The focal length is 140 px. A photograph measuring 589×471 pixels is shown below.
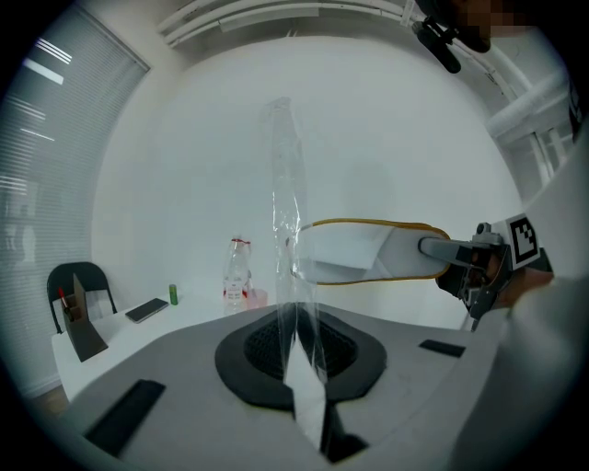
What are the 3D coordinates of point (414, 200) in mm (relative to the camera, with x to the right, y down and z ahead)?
(452, -132, 425)

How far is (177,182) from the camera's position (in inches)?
21.46

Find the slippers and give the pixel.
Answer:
[368,253]

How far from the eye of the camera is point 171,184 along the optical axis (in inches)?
21.66

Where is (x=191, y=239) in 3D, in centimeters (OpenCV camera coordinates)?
(-45.1, 2.1, 52.9)

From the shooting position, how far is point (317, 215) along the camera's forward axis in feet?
1.52

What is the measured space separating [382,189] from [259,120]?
1.907 ft

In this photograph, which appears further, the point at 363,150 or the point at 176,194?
the point at 176,194

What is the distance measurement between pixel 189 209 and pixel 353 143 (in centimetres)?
74.2

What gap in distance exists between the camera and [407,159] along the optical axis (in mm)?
426

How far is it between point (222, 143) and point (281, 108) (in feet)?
0.99

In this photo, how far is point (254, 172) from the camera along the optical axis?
1.633 ft

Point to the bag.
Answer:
(290, 231)

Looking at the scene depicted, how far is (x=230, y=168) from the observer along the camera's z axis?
20.08 inches

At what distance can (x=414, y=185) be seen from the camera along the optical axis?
42.4cm

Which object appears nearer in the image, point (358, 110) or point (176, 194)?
point (358, 110)

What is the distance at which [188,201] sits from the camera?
1.752ft

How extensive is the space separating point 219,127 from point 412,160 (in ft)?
2.85
